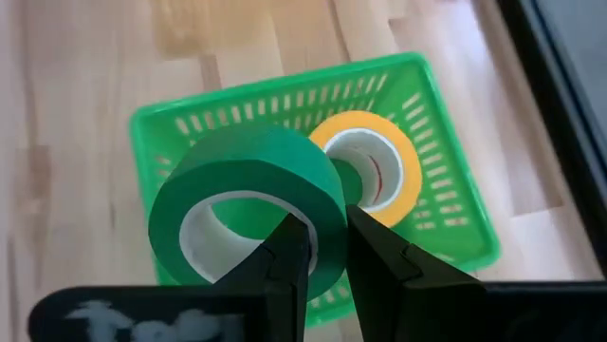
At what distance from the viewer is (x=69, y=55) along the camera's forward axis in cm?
20.2

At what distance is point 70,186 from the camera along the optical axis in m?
0.184

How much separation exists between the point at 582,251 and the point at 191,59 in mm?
297

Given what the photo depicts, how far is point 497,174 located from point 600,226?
75mm

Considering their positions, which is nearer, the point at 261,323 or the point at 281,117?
the point at 261,323

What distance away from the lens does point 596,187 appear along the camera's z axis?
205 mm

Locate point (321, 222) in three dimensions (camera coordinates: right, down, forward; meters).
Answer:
(0.006, 0.015, 0.089)

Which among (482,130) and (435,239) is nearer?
(435,239)

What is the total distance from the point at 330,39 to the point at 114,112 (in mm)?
155

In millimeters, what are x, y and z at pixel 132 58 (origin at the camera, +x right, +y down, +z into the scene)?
(-113, -74, 206)

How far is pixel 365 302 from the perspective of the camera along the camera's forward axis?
0.087 metres

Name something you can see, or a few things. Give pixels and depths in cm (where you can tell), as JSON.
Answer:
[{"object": "green tape roll", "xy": [248, 205]}, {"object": "yellow tape roll", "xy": [373, 166], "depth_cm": 16.1}]

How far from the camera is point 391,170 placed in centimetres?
15.6

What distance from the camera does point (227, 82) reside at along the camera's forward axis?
0.210 metres

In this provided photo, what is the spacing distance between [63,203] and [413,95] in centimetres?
21.3

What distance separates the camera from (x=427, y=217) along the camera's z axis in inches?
6.98

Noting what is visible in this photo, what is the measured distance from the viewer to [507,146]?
220 mm

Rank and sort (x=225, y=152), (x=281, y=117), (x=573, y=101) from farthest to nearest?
1. (x=573, y=101)
2. (x=281, y=117)
3. (x=225, y=152)
